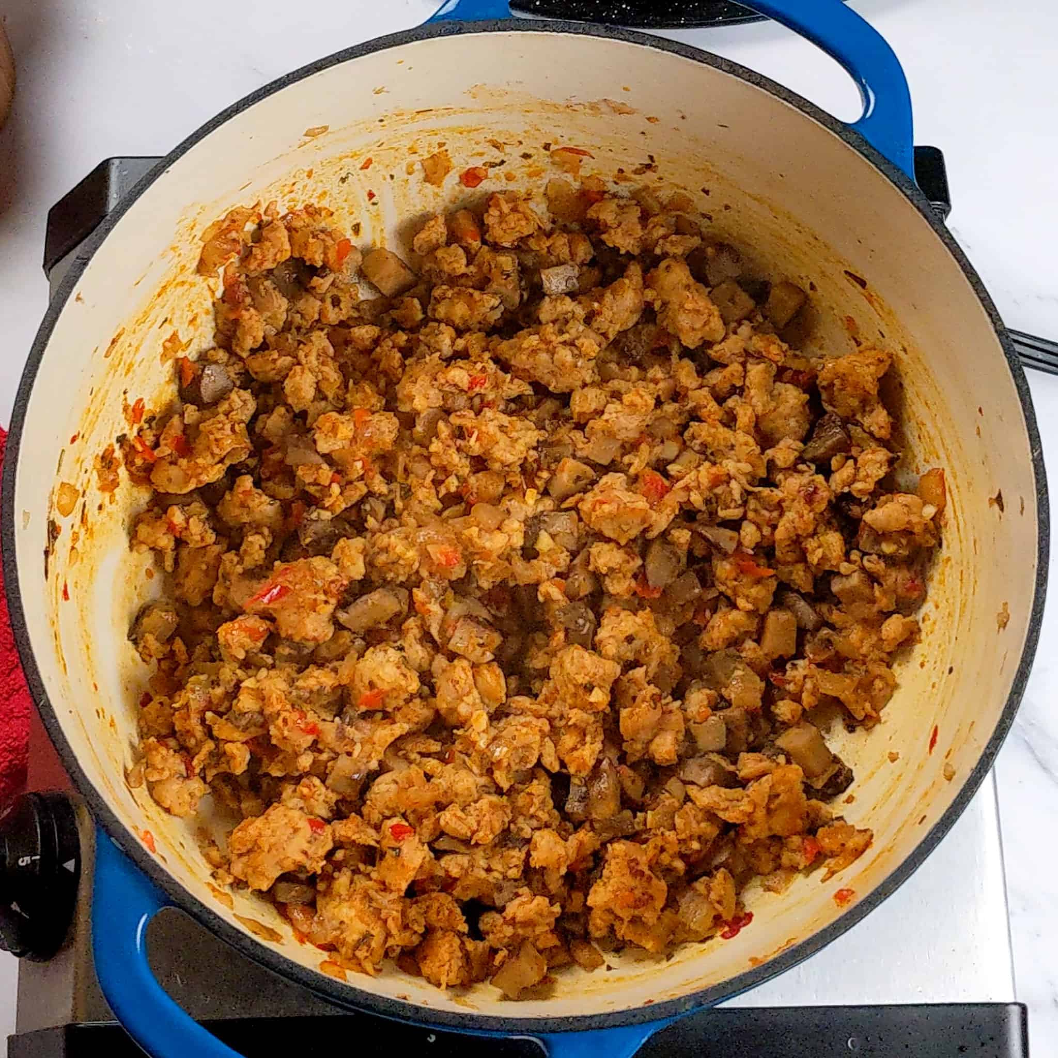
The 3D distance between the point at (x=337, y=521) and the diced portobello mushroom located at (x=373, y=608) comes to 30 millimeters.
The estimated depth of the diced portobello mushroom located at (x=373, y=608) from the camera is 457 millimeters.
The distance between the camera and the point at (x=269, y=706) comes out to 439 millimeters.
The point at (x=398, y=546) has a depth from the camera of 458 millimeters.
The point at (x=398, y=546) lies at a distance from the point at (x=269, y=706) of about 55 millimeters.
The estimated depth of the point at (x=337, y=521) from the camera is 471 millimeters.
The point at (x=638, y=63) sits 431 millimeters from the camera.
